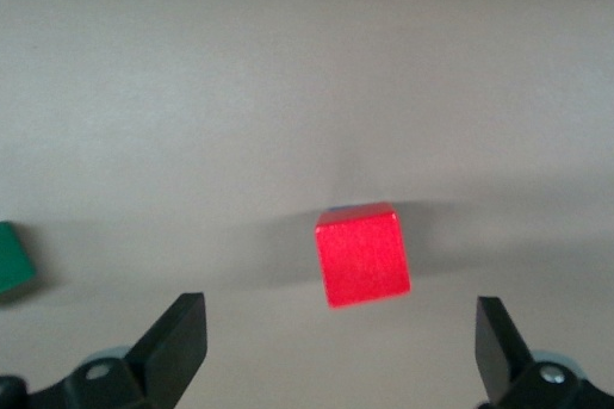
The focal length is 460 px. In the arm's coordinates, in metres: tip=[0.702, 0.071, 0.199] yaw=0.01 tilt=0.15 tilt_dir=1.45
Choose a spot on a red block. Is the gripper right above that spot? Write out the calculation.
Red block: at (361, 248)
Going straight down, the gripper lands at: (353, 245)
Gap right in the picture ≈ 0.005 m
Gap up in the picture ≈ -0.002 m
Picture right, in the arm's axes = (cos(yaw), sin(yaw)) = (cos(0.01), sin(0.01)) = (1.000, 0.010)
Picture up, in the arm's axes = (-sin(yaw), cos(yaw)) = (-0.010, 1.000)
Move = gap right × picture right + gap up × picture up = 0.005 × (1.000, 0.010) + (-0.002) × (-0.010, 1.000) = (0.005, -0.002) m
New position = tip + move = (0.702, 0.071) + (0.005, -0.002) = (0.707, 0.069) m
Length of the move = √(0.005² + (-0.002)²) = 0.005 m
Lined up (within 0.02 m)? 0.005 < 0.02, so yes
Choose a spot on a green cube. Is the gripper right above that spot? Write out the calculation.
Green cube: at (11, 264)
Going straight down, the gripper lands at: (353, 245)
Gap right in the picture ≈ -0.256 m
Gap up in the picture ≈ -0.021 m
Picture right, in the arm's axes = (cos(yaw), sin(yaw)) = (cos(0.01), sin(0.01)) = (1.000, 0.010)
Picture up, in the arm's axes = (-sin(yaw), cos(yaw)) = (-0.010, 1.000)
Move = gap right × picture right + gap up × picture up = -0.256 × (1.000, 0.010) + (-0.021) × (-0.010, 1.000) = (-0.256, -0.024) m
New position = tip + move = (0.702, 0.071) + (-0.256, -0.024) = (0.446, 0.047) m
Length of the move = √((-0.256)² + (-0.024)²) = 0.257 m
Lined up (within 0.02 m)? 0.257 ≥ 0.02, so no
